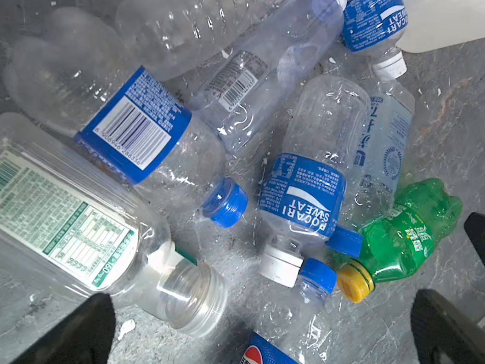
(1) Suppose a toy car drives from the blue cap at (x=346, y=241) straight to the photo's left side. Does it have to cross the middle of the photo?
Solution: yes
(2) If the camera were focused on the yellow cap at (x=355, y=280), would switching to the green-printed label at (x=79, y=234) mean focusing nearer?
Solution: yes
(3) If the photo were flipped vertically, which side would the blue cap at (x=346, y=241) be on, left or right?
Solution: right
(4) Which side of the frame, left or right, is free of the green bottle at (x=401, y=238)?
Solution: left
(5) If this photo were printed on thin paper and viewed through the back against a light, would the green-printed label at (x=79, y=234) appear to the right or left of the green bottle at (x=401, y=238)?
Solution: right
